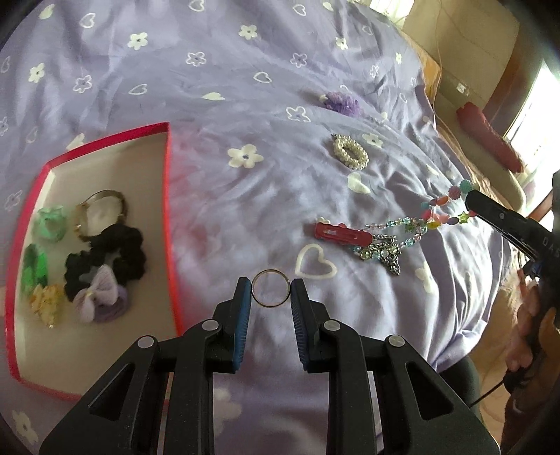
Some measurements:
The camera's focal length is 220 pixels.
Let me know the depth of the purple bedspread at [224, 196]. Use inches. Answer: 8.3 in, roughly.
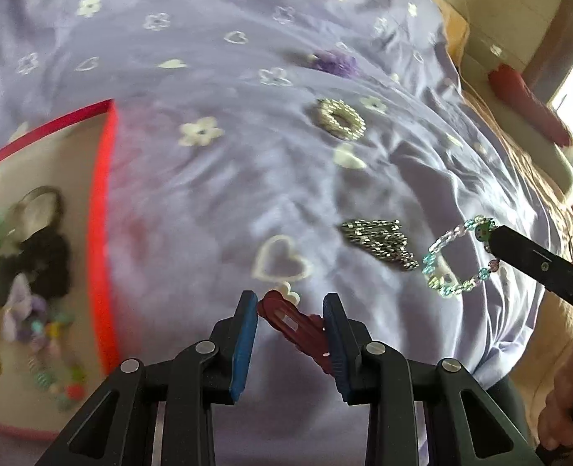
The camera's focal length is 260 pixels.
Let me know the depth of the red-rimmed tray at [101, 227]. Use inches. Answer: 5.7 in, roughly.
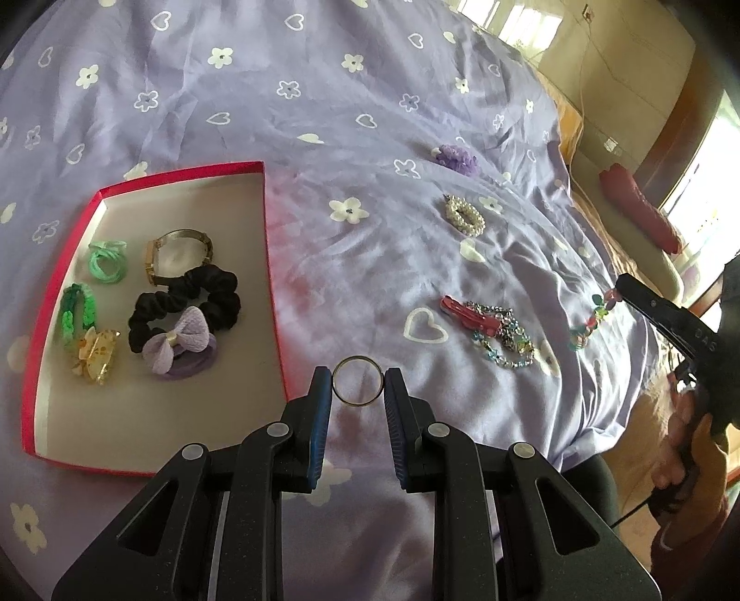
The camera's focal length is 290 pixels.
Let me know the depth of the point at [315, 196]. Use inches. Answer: 11.4 in, roughly.
